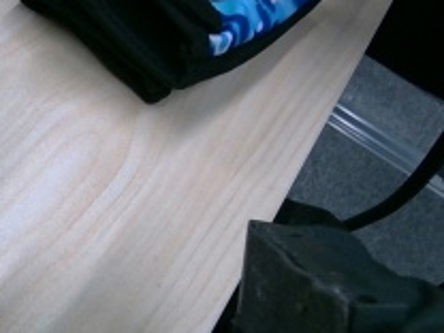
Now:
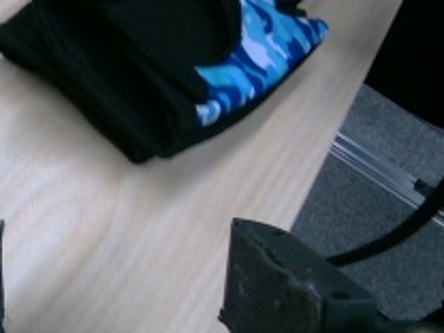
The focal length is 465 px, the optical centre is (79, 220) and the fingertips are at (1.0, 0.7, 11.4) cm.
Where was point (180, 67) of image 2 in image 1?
out of view
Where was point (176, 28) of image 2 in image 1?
out of view
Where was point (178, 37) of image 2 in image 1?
out of view
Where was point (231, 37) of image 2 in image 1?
out of view
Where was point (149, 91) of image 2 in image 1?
[162, 27]
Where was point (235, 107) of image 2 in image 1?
[246, 38]
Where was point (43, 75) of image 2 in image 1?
[59, 19]
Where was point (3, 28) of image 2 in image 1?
out of view
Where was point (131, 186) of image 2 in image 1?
[147, 120]
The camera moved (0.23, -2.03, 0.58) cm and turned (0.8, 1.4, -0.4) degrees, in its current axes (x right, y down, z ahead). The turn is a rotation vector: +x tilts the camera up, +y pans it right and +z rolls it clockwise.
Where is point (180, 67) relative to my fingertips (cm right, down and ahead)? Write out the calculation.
Same point in image 1: out of view, so can't triangulate
Depth ~ 15.1 cm
Right of the camera = (x - centre x) * depth / focal length = (180 - 79) * 15.1 / 465 = 3.3 cm
Down from the camera = (y - centre y) * depth / focal length = (67 - 220) * 15.1 / 465 = -5.0 cm
Offset = (right, down, depth) - fingertips = (3.3, -5.0, 15.1) - (1.0, 0.7, 11.4) = (2.3, -5.7, 3.7) cm
Between the fingers? no
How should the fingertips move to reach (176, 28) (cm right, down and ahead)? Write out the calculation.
Same point in image 1: out of view, so can't triangulate
Depth ~ 16.7 cm
Right of the camera = (x - centre x) * depth / focal length = (176 - 79) * 16.7 / 465 = 3.5 cm
Down from the camera = (y - centre y) * depth / focal length = (28 - 220) * 16.7 / 465 = -6.9 cm
Offset = (right, down, depth) - fingertips = (3.5, -6.9, 16.7) - (1.0, 0.7, 11.4) = (2.5, -7.6, 5.3) cm
Between the fingers? no
